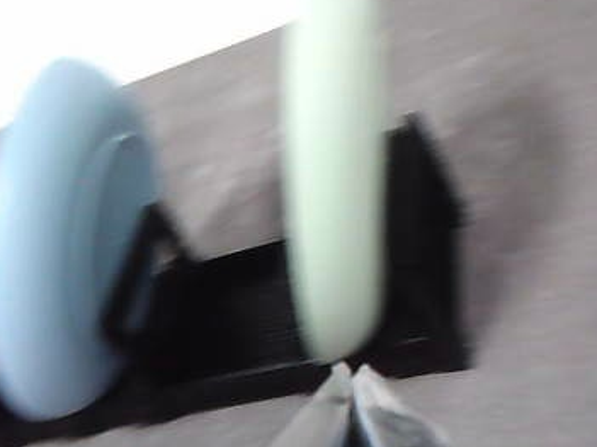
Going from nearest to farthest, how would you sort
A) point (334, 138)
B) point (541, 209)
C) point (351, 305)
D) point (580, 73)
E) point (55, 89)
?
point (334, 138) → point (351, 305) → point (55, 89) → point (541, 209) → point (580, 73)

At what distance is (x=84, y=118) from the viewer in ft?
1.234

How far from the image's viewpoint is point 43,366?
1.207 ft

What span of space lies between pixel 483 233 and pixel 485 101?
0.134 m

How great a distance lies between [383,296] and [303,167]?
9.8 centimetres

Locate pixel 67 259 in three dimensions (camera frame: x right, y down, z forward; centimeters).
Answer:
(-10.6, 1.7, 36.1)

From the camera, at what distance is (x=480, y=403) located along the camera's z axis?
0.352 m

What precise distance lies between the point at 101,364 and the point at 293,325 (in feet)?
0.352

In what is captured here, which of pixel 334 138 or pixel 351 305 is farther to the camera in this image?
pixel 351 305

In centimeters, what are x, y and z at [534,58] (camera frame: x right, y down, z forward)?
(16.7, -11.7, 53.7)

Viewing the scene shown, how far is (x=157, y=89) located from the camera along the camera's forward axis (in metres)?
0.818

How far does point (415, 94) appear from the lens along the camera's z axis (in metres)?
0.576

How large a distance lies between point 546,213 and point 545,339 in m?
0.088

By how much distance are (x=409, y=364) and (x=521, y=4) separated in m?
0.350

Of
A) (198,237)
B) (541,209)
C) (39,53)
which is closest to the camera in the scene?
(541,209)

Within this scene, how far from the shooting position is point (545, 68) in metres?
0.522

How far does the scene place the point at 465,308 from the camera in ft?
1.308

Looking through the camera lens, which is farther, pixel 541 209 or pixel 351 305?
pixel 541 209

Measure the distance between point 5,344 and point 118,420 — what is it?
124 millimetres

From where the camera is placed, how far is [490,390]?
35.5 cm

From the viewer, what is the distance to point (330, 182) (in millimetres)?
283

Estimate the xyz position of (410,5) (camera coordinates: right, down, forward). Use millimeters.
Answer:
(101, -196, 691)

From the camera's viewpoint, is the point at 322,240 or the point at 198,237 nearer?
the point at 322,240
